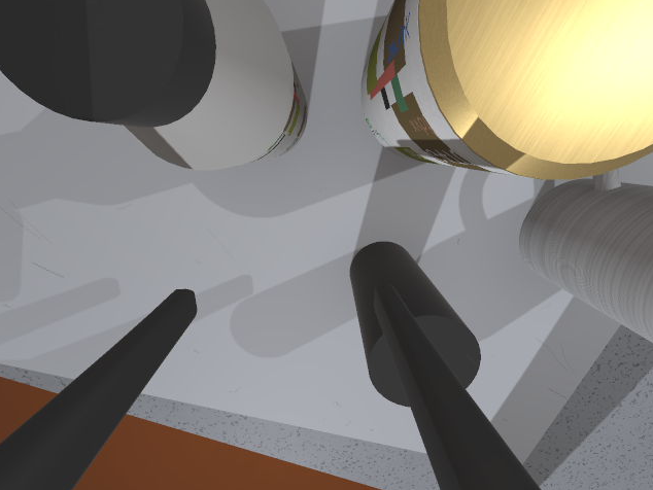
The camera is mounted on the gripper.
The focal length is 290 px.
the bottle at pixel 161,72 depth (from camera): 43mm.
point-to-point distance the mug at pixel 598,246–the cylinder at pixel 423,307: 93mm.
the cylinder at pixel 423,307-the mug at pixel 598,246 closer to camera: The cylinder.
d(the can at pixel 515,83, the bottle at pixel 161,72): 66mm.
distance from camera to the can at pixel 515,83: 61mm.
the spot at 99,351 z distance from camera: 212mm.
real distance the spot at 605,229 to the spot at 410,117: 115mm.
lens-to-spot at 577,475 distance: 258mm.
